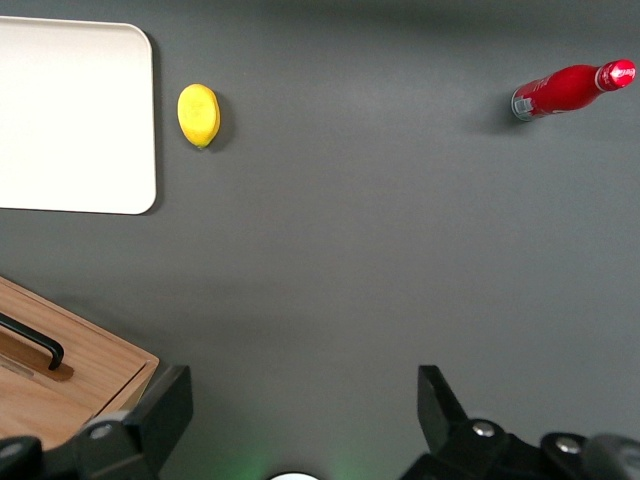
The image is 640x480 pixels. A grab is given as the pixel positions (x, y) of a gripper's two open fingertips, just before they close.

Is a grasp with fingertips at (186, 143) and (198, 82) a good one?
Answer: Yes

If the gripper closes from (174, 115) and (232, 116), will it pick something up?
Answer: Yes

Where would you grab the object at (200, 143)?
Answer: [[176, 116], [230, 118]]

